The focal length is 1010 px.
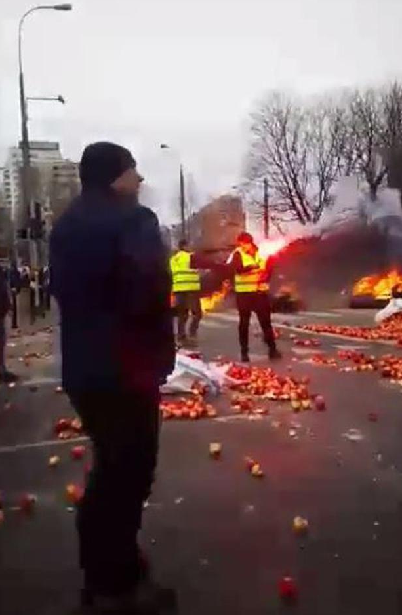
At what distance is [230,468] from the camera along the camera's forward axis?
17.9ft

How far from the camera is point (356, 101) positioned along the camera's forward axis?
6283mm

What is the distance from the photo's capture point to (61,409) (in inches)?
311

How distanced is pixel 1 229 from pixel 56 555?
4.29m

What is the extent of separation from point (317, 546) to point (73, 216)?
1.66 meters

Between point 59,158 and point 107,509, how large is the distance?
1.94 meters

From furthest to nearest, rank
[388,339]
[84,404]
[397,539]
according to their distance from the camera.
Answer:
[388,339]
[397,539]
[84,404]

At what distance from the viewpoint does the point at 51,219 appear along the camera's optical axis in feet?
12.8

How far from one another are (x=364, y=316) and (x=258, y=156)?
1230 cm

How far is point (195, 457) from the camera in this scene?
228 inches

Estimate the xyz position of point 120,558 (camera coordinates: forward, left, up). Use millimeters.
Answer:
(3431, 273, -855)

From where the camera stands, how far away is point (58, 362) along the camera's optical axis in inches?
140

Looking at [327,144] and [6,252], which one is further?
[6,252]

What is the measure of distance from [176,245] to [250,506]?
168 cm

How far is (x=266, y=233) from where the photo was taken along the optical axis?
10444mm

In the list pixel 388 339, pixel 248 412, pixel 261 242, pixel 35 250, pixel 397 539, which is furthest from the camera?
pixel 388 339

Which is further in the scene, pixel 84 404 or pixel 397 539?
pixel 397 539

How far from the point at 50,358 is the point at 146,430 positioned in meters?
8.67

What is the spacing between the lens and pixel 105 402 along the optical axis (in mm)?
3362

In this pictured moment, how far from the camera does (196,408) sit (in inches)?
287

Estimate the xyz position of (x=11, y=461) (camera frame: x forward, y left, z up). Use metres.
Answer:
(5.91, 1.11, -0.90)

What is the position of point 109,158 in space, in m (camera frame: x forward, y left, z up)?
(3.30, 0.30, 0.49)
